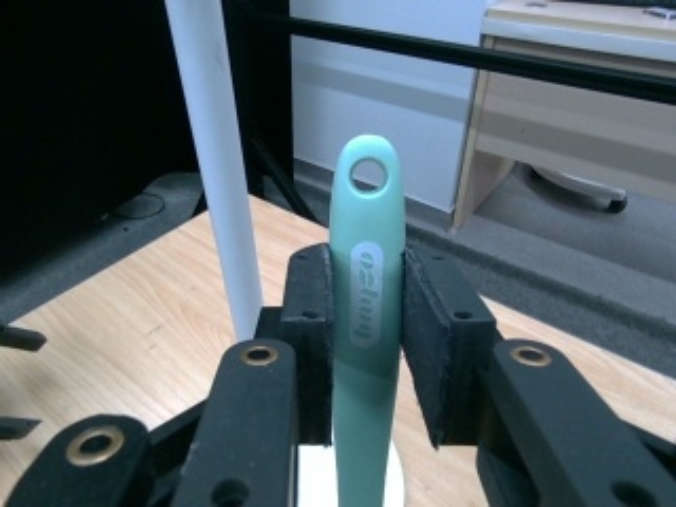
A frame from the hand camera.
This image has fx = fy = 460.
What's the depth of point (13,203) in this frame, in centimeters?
Approximately 140.5 cm.

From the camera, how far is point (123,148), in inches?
Approximately 65.0 in.

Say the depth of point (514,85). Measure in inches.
Approximately 53.6 in.

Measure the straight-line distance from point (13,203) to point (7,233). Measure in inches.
Approximately 4.0 in.

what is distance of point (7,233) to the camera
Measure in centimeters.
Approximately 142.5 cm.

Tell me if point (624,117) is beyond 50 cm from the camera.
Yes.

